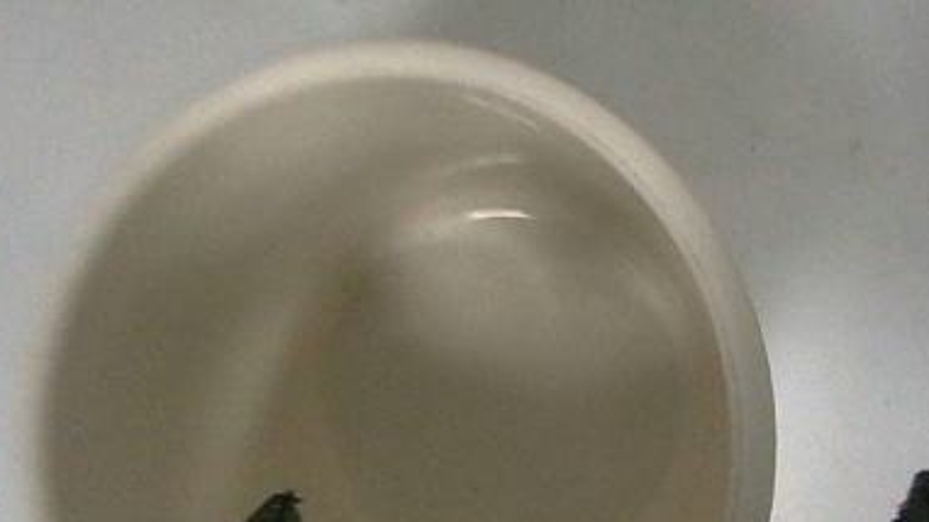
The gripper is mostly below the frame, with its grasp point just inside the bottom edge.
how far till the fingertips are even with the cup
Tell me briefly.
Looks like 8.4 centimeters.
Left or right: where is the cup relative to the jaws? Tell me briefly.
Confirmed: left.
